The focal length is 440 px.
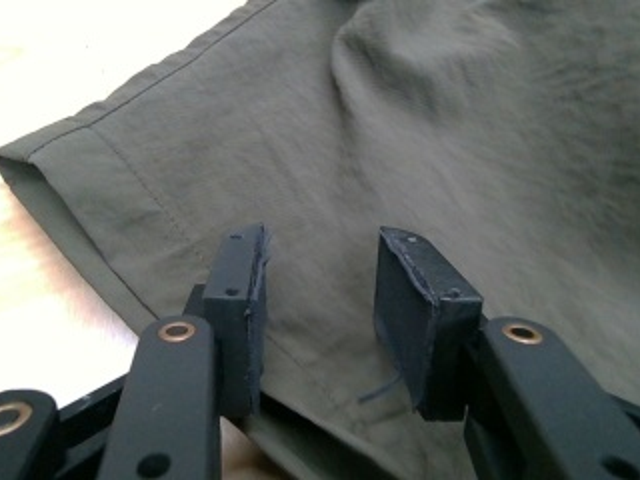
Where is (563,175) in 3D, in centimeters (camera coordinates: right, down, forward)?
(7.6, -2.1, 14.3)

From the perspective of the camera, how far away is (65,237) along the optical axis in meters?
0.100

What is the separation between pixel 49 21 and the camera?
15.7 cm

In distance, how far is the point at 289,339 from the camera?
9.7 cm

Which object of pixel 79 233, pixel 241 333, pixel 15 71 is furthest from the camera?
pixel 15 71

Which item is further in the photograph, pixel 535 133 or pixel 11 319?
pixel 535 133

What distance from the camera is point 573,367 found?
0.213 feet

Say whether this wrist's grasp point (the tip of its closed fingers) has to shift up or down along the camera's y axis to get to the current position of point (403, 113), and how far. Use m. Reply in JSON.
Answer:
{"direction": "up", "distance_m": 0.051}

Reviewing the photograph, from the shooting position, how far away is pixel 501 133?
0.154 m

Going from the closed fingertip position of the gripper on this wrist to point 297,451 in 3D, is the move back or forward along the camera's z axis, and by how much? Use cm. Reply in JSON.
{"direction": "back", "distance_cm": 2.9}

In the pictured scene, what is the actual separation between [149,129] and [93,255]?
1.82 inches

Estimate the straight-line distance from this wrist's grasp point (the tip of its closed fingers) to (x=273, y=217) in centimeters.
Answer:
1.9

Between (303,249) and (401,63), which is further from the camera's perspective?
(401,63)

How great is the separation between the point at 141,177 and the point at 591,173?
0.136 metres

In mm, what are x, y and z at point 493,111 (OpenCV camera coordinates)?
(62, -46, 161)

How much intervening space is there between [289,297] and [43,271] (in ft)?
0.227

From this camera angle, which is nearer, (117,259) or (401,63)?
(117,259)

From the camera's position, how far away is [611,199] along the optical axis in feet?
0.444

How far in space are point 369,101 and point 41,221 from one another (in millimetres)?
108

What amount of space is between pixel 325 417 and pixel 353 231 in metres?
0.048

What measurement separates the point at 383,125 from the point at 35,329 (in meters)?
0.117

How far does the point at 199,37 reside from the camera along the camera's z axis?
156 millimetres

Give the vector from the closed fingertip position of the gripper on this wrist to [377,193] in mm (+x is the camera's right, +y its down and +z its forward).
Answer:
(16, -21, 11)

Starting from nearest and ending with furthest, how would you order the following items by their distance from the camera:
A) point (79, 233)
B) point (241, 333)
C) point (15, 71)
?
point (241, 333)
point (79, 233)
point (15, 71)

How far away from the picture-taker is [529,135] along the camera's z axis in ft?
0.509

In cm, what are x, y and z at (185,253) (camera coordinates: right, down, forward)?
(-3.3, 0.3, 10.5)

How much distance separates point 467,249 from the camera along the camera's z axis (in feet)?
0.389
